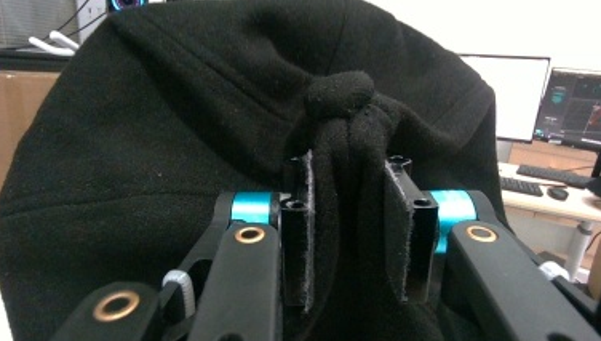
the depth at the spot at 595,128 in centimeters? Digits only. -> 141
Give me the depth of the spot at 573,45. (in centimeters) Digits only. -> 207
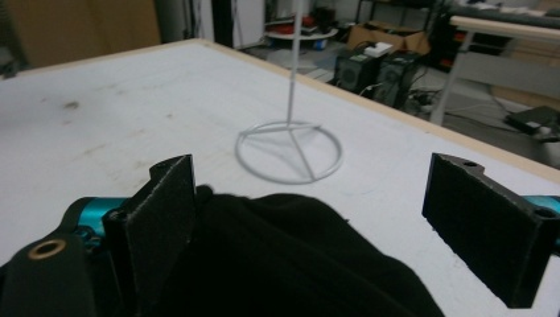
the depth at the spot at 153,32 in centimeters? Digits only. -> 185
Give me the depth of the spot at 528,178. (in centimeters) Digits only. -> 35
